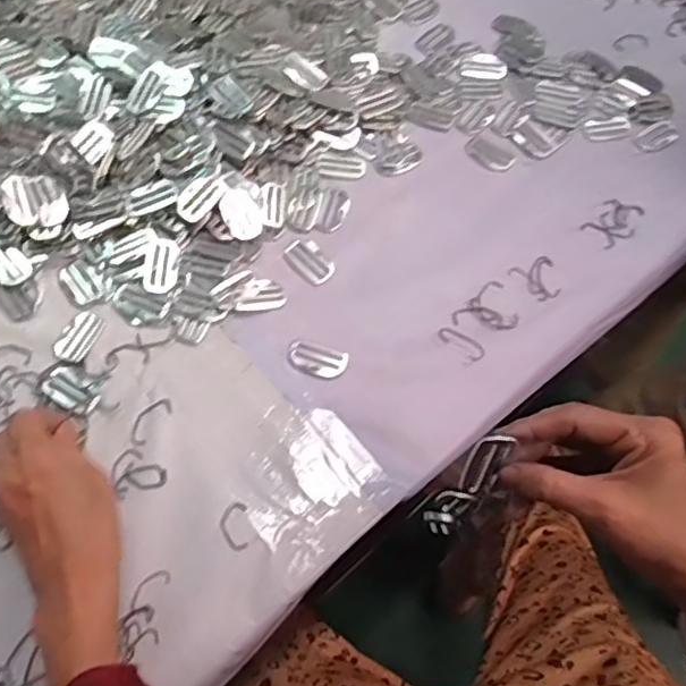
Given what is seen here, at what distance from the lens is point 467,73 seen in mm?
705

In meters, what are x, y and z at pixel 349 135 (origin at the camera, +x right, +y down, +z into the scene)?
(0.006, -0.197, 0.653)

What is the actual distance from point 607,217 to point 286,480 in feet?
1.257

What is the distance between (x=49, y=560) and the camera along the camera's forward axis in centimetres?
37.1

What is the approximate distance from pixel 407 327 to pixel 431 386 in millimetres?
57

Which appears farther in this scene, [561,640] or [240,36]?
[240,36]

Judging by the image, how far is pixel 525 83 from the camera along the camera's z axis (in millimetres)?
707

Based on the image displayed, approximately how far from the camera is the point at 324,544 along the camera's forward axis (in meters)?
0.498

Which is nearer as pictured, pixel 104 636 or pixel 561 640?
pixel 104 636

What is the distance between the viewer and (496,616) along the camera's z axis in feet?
2.246

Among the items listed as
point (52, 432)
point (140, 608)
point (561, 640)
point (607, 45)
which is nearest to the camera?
point (52, 432)

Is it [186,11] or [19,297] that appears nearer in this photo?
[19,297]

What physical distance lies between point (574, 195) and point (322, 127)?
0.245m

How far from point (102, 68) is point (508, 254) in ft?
1.369

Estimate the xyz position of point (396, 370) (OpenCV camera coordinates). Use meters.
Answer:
(0.044, 0.022, 0.560)

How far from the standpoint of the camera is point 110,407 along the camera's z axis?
0.529m

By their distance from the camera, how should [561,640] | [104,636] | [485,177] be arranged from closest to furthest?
[104,636] < [561,640] < [485,177]

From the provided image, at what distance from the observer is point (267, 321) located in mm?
570

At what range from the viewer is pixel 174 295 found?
571 millimetres

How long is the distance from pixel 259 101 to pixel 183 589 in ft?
1.392

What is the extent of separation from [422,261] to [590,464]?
0.905 ft

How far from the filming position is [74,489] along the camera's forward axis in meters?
0.392

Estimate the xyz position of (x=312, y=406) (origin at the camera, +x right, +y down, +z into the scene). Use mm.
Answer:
(-25, 51, 541)
